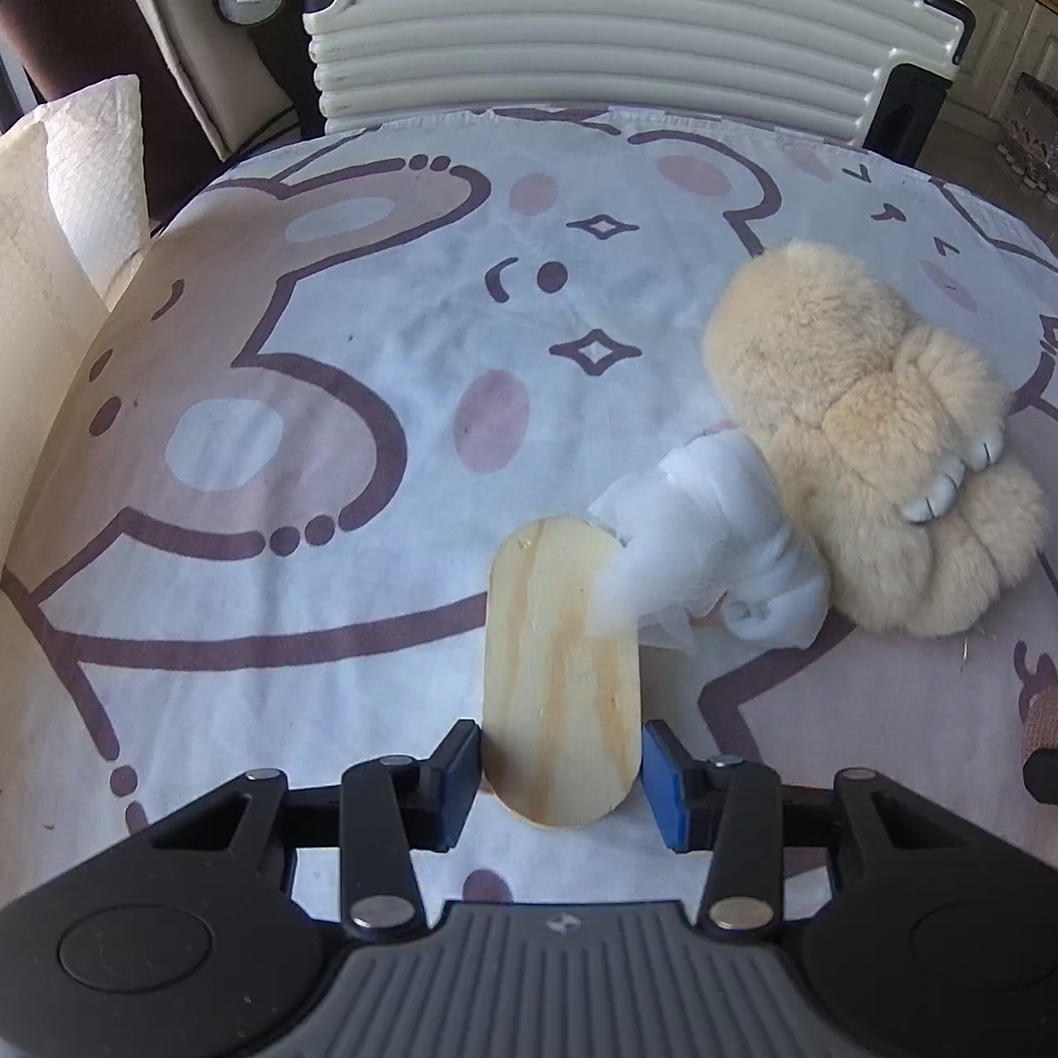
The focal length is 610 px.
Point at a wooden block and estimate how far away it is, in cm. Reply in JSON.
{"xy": [561, 692], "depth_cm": 15.3}
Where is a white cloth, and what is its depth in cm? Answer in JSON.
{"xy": [706, 534], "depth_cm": 16.4}
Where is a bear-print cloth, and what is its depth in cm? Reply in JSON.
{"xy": [398, 343], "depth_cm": 24.4}
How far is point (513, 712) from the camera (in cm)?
15.2
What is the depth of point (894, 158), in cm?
35.0
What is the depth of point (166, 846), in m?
0.070
